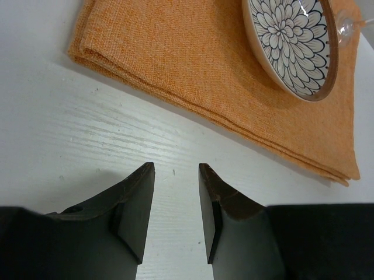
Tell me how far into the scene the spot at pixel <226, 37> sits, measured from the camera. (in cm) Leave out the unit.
24.7

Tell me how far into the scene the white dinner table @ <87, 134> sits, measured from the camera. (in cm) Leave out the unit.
16.5

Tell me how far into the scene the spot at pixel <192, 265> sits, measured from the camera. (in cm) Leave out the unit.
20.9

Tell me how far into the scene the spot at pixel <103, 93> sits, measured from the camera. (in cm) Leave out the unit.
17.4

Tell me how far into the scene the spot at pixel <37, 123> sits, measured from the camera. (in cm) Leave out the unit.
14.7

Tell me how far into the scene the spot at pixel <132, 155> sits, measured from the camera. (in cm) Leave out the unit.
18.4

